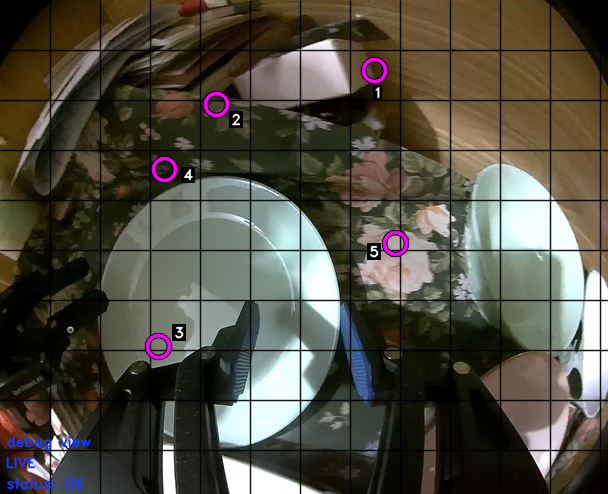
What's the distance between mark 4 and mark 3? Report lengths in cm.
12.6
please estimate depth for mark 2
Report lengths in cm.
9.5
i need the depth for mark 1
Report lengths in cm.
13.2
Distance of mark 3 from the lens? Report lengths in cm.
13.8
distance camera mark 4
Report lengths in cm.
14.0
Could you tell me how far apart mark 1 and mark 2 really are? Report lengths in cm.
12.3
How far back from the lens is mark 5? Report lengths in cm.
14.9
